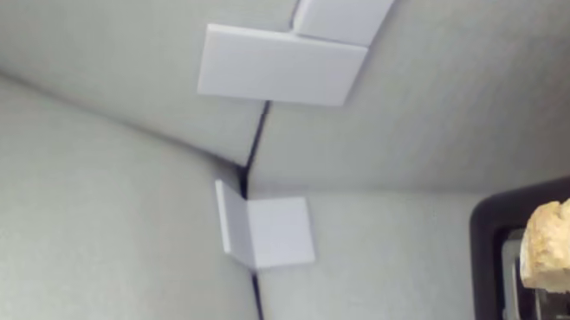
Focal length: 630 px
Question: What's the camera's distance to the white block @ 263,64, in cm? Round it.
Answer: 49 cm

